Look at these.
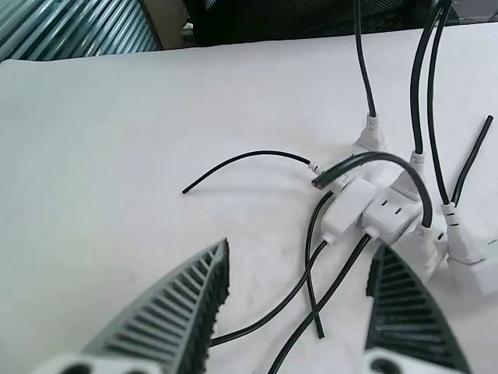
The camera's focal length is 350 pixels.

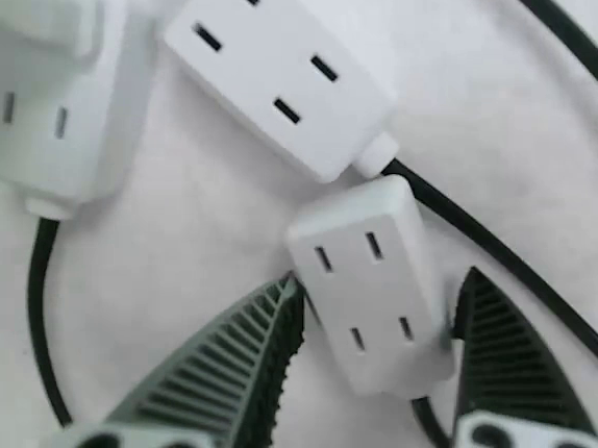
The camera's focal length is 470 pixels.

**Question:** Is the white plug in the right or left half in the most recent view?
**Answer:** Left.

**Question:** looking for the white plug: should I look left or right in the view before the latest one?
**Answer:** Right.

